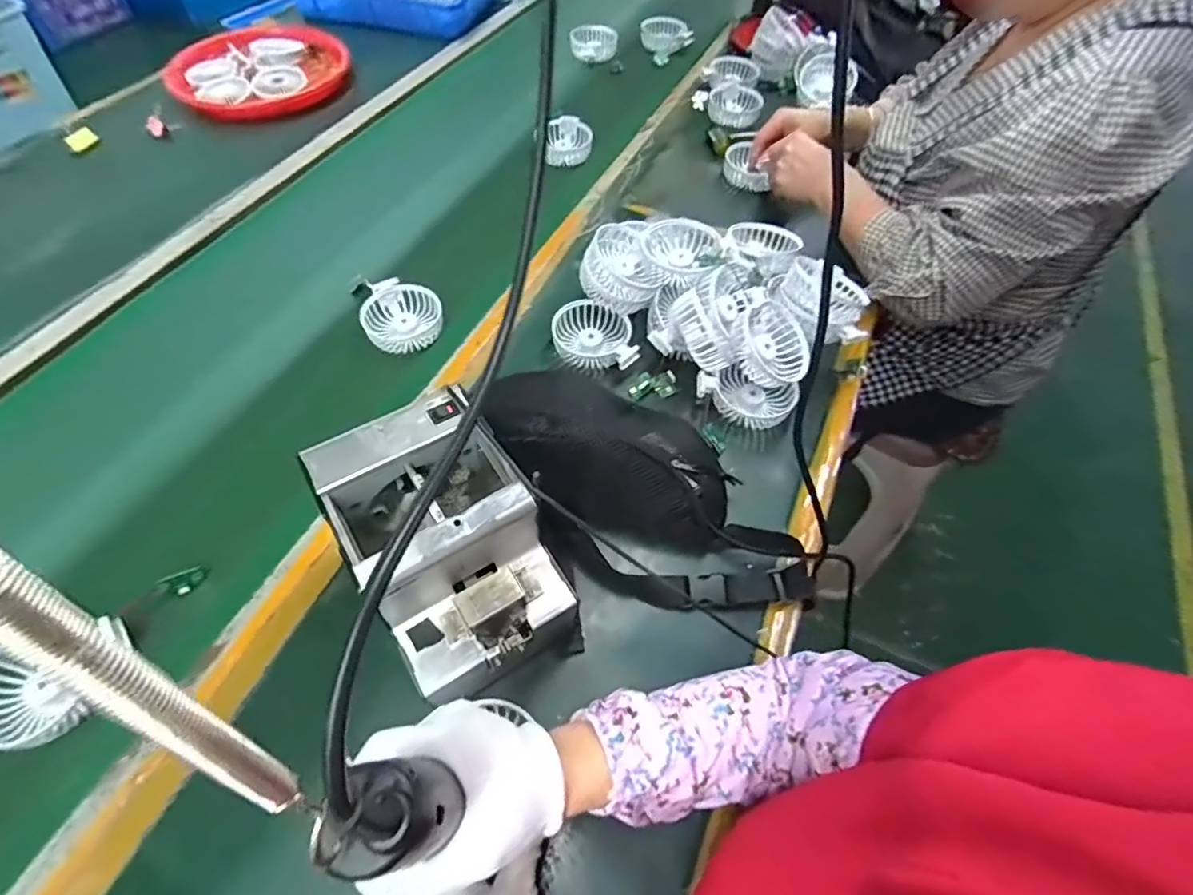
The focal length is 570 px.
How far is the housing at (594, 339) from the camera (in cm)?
65.4
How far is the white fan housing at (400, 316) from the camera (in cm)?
68.3
